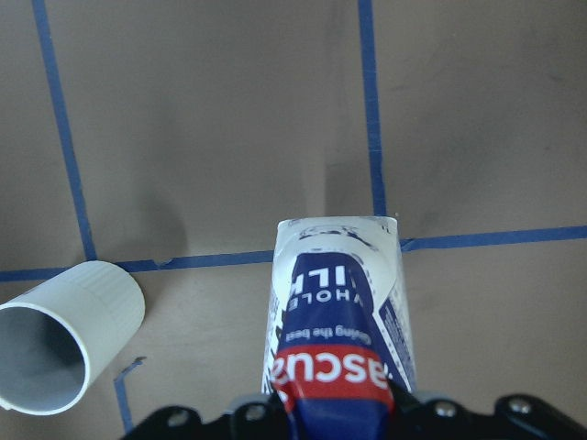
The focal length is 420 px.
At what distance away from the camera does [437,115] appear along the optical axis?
31.1cm

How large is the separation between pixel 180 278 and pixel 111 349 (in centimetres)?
7.6

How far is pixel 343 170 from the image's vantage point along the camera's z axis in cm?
32.6

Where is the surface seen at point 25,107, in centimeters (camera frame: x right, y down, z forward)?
(-21.9, -8.8, 33.7)

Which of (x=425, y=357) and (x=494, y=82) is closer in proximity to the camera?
(x=494, y=82)

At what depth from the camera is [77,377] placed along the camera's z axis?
0.33m

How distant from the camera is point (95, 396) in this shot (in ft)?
1.30

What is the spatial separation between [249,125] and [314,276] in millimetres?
191

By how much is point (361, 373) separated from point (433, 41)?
0.849 ft

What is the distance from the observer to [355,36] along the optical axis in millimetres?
304

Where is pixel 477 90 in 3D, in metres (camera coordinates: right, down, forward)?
(0.129, -0.092, 0.305)

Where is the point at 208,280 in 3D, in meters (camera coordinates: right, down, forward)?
(-0.076, 0.054, 0.357)

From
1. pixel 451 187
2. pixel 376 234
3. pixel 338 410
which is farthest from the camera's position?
pixel 451 187

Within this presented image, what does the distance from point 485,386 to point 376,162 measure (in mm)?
212

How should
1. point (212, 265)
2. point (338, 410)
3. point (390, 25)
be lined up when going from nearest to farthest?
point (338, 410), point (390, 25), point (212, 265)

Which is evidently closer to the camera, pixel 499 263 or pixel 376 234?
pixel 376 234

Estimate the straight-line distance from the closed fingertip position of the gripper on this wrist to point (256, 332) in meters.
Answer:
0.21

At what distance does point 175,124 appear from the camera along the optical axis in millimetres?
329

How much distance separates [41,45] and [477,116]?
33.4cm

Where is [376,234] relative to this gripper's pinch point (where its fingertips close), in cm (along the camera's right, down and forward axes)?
(2.9, -5.1, 6.0)

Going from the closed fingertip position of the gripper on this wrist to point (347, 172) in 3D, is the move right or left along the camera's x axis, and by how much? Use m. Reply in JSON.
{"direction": "right", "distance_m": 0.026}

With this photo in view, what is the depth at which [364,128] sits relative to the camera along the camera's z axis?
318mm

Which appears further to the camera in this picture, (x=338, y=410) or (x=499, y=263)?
(x=499, y=263)

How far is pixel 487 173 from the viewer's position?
318mm

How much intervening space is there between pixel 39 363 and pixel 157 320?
92 millimetres

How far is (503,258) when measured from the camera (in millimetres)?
331

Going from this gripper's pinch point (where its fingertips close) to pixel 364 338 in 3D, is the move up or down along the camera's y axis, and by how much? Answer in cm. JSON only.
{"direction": "up", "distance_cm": 2.2}
